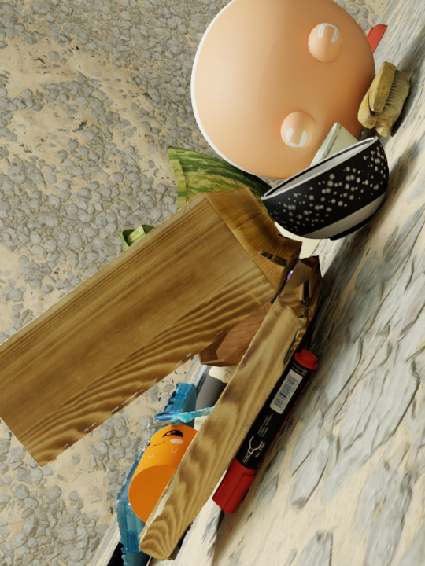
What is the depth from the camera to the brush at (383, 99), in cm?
87.5
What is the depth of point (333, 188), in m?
0.634
